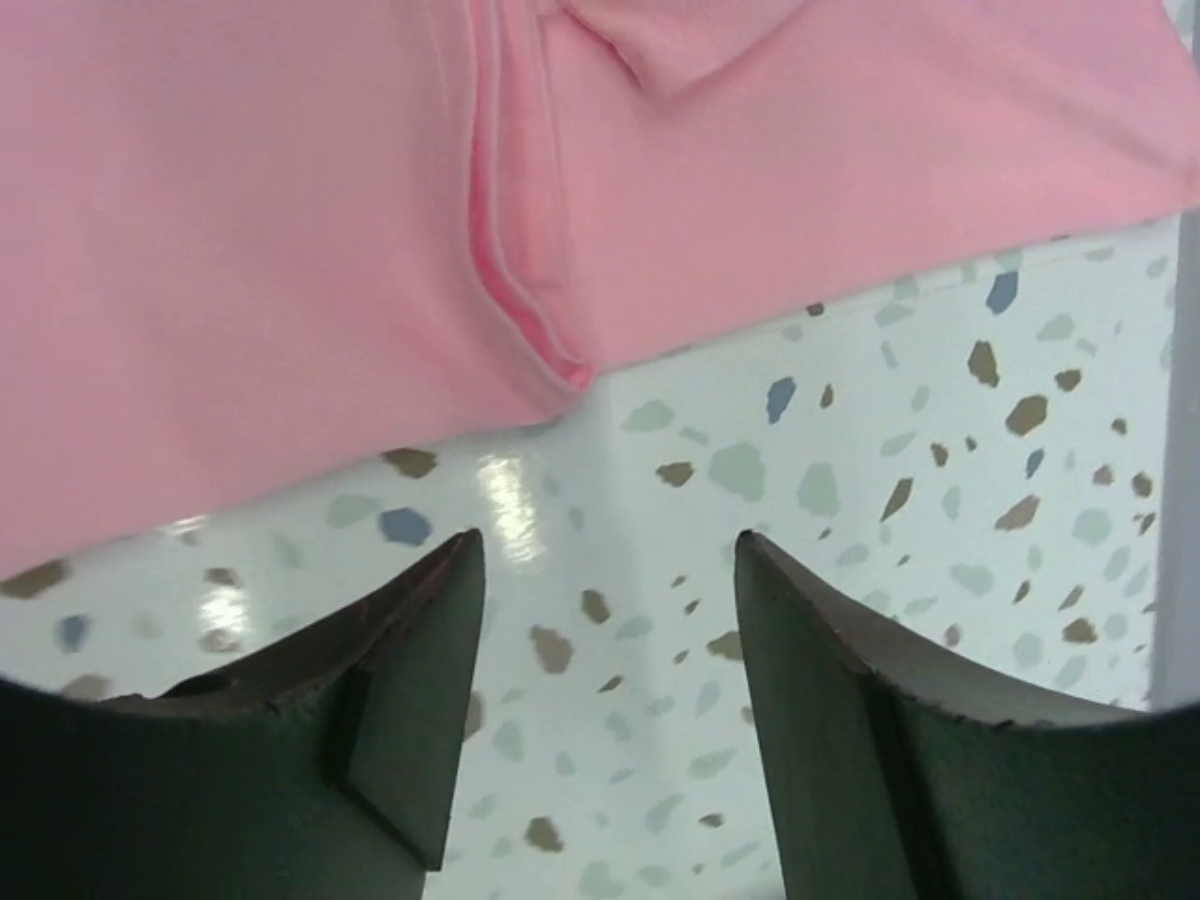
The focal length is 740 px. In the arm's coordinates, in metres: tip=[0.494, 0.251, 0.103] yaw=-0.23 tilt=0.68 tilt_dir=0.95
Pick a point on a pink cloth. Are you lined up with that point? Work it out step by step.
Pink cloth: at (314, 235)
Spot straight below the gripper: (531, 454)
Error right in the picture ≈ -0.056 m
Error up in the picture ≈ 0.064 m
Picture right, in the arm's axes = (cos(yaw), sin(yaw)) = (cos(-0.23), sin(-0.23)) = (0.974, -0.228)
Picture up, in the arm's axes = (-sin(yaw), cos(yaw)) = (0.228, 0.974)
Move = error right · picture right + error up · picture up = -0.056 · (0.974, -0.228) + 0.064 · (0.228, 0.974) = (-0.040, 0.075) m
Goal = tip + move = (0.494, 0.251) + (-0.040, 0.075) = (0.454, 0.326) m
Length of the move = √((-0.040)² + 0.075²) = 0.085 m
Lined up (within 0.02 m)? 0.085 ≥ 0.02, so no
